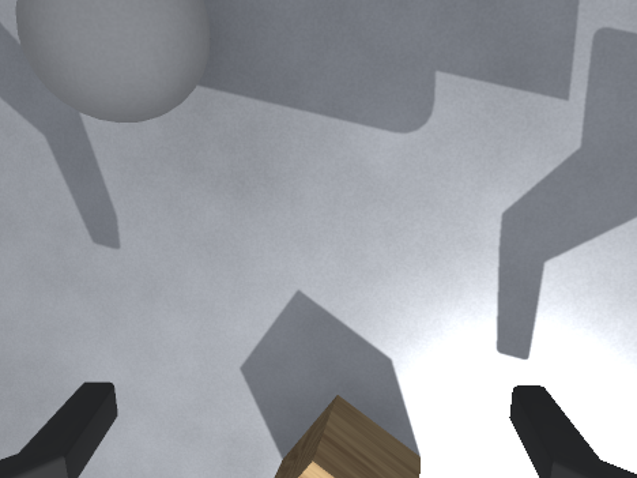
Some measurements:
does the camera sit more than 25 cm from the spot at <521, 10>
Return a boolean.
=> false
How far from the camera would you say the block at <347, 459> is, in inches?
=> 5.6 in
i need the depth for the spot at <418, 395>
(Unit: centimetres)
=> 15.8 cm
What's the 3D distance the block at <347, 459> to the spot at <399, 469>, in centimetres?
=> 1.9 cm
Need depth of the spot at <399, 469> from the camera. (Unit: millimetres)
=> 152 mm
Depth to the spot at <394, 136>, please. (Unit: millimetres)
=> 141 mm
